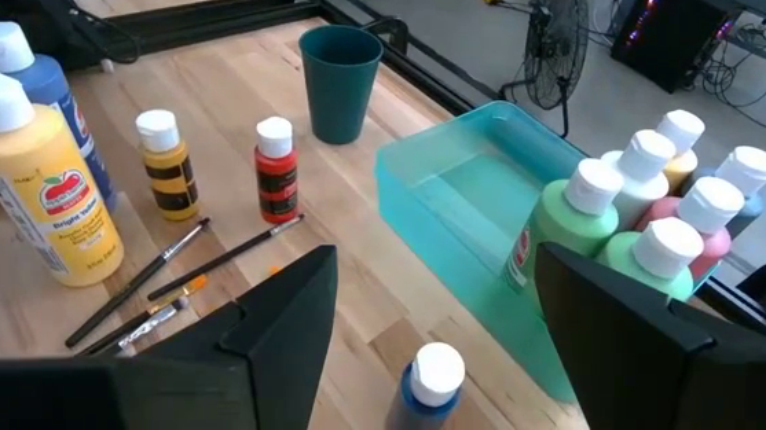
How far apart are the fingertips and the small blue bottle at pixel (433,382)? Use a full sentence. The straight-line distance between the gripper tips and the small blue bottle at pixel (433,382) is 142 mm.
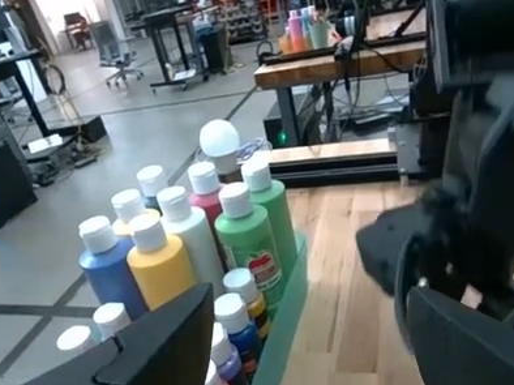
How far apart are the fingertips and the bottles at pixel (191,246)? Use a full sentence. The straight-line distance between the gripper tips and the bottles at pixel (191,246) is 294 mm.
